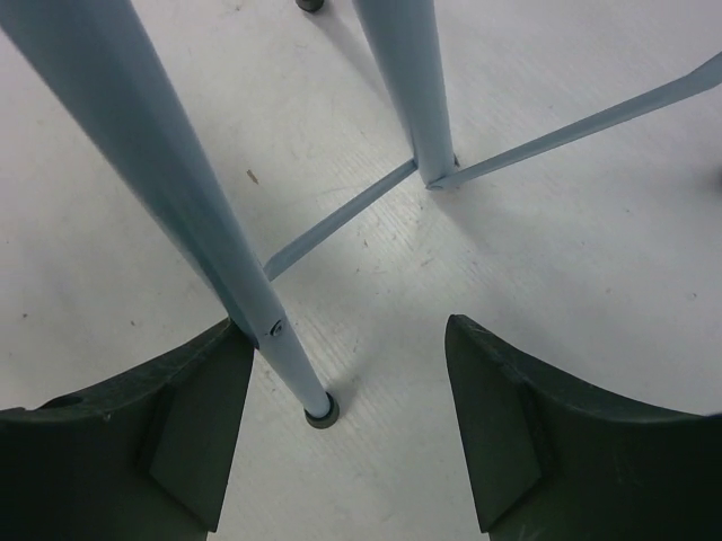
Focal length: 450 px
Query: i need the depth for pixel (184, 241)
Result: It's 9 cm away.
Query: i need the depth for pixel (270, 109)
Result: It's 30 cm away.
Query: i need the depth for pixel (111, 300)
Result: It's 31 cm away.
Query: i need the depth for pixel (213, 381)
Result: It's 11 cm away.
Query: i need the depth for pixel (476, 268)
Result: It's 25 cm away.
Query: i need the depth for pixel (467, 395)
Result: It's 12 cm away.
